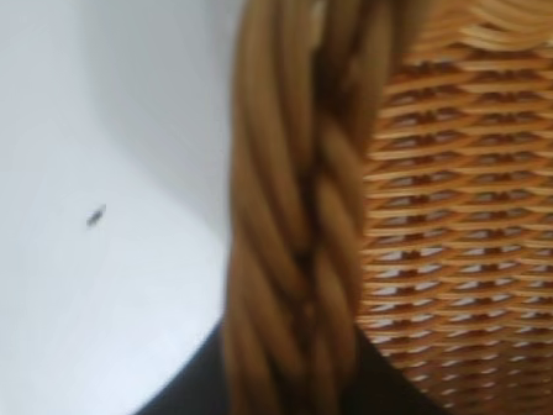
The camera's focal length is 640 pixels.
the surface at (420, 155)–the surface at (153, 381) distance (inches) ... 5.8
3D distance between the surface at (63, 374) and the surface at (70, 347) (inches) ... 0.4
range to the surface at (420, 155) (inches) ... 5.9
the surface at (63, 374) depth (inches) ... 9.3
depth at the surface at (473, 90) (inches) ... 5.9
